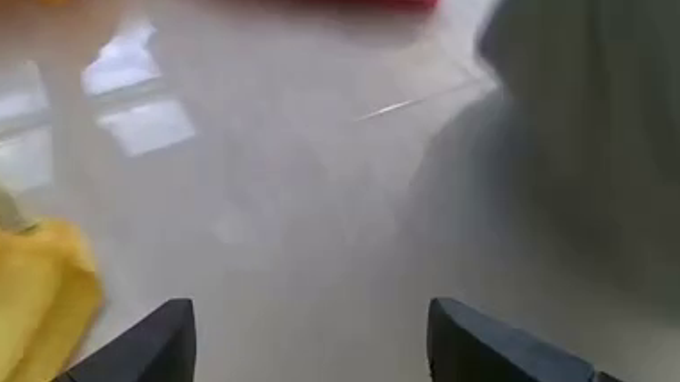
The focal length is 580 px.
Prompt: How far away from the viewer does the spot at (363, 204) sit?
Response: about 225 mm

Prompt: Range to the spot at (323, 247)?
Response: about 209 mm

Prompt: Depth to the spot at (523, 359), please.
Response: about 81 mm

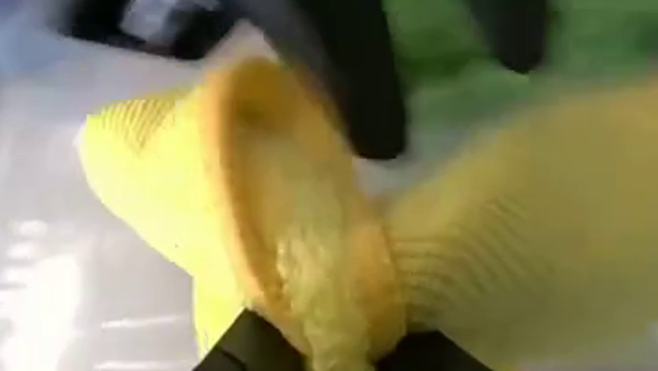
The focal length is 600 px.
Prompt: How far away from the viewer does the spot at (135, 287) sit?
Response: about 270 mm

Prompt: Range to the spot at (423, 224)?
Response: about 95 mm

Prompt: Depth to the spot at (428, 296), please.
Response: about 88 mm

